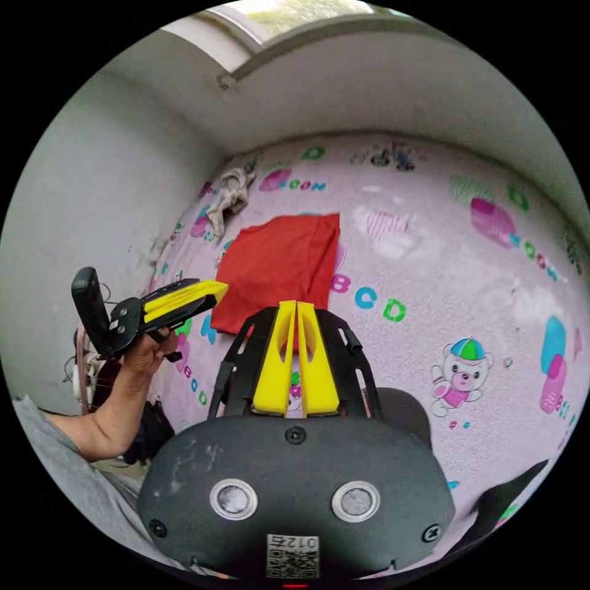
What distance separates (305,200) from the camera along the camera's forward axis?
41.9cm

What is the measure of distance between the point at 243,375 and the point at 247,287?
283mm

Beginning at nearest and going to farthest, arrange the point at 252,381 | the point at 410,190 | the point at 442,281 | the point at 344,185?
the point at 252,381 → the point at 442,281 → the point at 410,190 → the point at 344,185

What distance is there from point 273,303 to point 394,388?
0.257m

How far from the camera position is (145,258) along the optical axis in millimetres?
727

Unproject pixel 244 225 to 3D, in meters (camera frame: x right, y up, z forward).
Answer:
(-0.163, 0.235, 0.503)

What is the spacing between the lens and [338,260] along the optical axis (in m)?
0.333

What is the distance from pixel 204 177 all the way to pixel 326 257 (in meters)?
0.998

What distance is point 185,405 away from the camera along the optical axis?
1.379 ft

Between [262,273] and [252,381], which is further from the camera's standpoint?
[262,273]

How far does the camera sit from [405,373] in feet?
0.750

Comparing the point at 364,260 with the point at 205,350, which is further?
the point at 205,350

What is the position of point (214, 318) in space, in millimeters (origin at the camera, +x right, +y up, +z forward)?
(-186, -41, 365)

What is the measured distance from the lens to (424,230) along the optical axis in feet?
0.879

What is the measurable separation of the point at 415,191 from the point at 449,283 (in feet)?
0.747

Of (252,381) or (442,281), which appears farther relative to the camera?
(442,281)

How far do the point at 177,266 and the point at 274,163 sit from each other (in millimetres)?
607

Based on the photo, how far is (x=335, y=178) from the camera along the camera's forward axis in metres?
0.396

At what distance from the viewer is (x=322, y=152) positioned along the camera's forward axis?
450mm

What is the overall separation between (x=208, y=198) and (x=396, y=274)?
0.914 meters

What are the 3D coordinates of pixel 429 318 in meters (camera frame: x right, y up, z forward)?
(0.221, -0.030, 0.234)

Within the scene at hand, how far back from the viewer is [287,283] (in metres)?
0.305

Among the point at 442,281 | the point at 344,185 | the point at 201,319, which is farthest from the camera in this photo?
the point at 201,319
